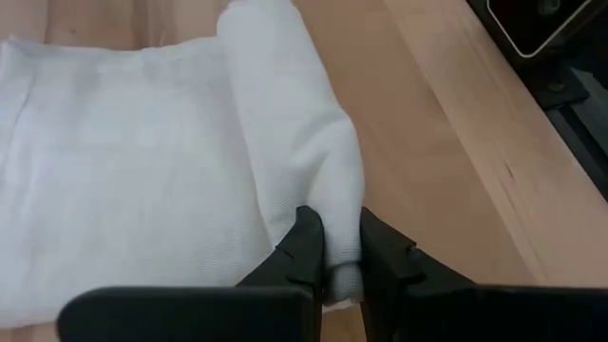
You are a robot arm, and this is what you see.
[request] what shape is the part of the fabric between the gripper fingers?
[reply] a long rolled or folded strip
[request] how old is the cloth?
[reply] can't tell from the photo
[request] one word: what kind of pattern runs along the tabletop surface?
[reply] woodgrain
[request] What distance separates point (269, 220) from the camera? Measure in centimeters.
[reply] 11.0
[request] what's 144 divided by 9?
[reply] 144 divided by 9 is 16.
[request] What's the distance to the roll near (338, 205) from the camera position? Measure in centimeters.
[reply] 9.7
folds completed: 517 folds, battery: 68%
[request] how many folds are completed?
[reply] 517 folds
